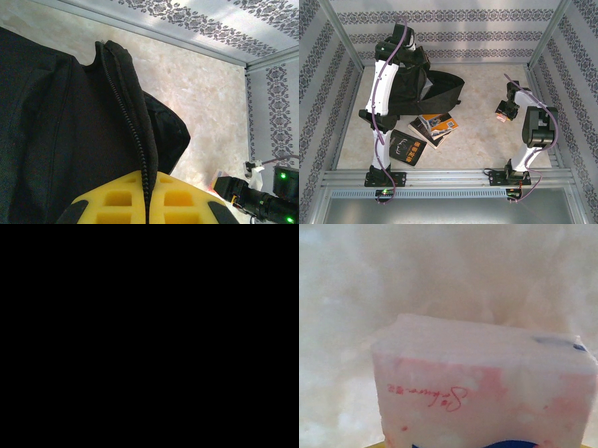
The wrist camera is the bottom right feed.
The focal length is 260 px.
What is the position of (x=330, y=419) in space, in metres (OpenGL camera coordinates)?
(-0.058, -0.041, -0.132)

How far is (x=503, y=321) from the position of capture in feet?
0.331

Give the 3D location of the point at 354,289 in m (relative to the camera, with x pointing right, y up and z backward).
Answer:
(-0.037, 0.018, -0.108)

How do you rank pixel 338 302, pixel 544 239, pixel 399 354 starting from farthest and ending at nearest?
pixel 338 302 > pixel 544 239 > pixel 399 354

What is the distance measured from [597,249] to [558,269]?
0.014m

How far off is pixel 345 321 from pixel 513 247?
73 millimetres

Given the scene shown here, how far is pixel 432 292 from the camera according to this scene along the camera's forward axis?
0.335ft

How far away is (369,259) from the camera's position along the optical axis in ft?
0.337

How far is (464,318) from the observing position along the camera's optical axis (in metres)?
0.103

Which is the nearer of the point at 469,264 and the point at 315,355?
the point at 469,264

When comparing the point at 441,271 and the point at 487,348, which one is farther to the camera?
the point at 441,271

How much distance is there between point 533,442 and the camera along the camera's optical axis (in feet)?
0.195

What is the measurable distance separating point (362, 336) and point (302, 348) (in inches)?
1.17

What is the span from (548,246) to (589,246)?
1.4cm

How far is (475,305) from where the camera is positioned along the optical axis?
10.1 centimetres

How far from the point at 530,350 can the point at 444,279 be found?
0.169 ft

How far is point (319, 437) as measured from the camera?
13.7 centimetres

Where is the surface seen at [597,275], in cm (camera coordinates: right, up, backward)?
(5.3, 2.1, -8.9)

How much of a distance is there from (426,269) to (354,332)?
0.041m

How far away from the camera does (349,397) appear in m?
0.126

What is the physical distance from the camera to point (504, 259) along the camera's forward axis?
94mm

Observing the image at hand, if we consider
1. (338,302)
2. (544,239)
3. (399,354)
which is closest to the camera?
(399,354)

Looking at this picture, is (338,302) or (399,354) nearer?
(399,354)
